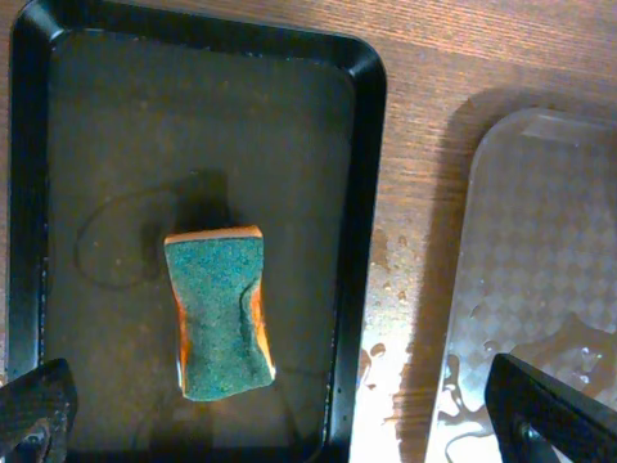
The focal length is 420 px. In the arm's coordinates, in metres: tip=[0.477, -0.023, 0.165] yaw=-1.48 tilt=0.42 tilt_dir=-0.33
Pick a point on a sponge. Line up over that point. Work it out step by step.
Sponge: at (215, 256)
Spot straight below the gripper: (237, 276)
Error right in the image ≈ -0.012 m
Error up in the image ≈ 0.011 m
Image right, in the arm's axes = (cos(yaw), sin(yaw)) = (cos(-1.48), sin(-1.48)) = (0.091, -0.996)
Image up, in the arm's axes = (-sin(yaw), cos(yaw)) = (0.996, 0.091)
Move = error right * image right + error up * image up = -0.012 * (0.091, -0.996) + 0.011 * (0.996, 0.091) = (0.010, 0.013) m
New position = tip + move = (0.477, -0.023) + (0.010, 0.013) = (0.487, -0.010) m
Distance to move = sqrt(0.010^2 + 0.013^2) = 0.016 m
Lined up to begin with (within 0.02 m)? 0.016 < 0.02, so yes
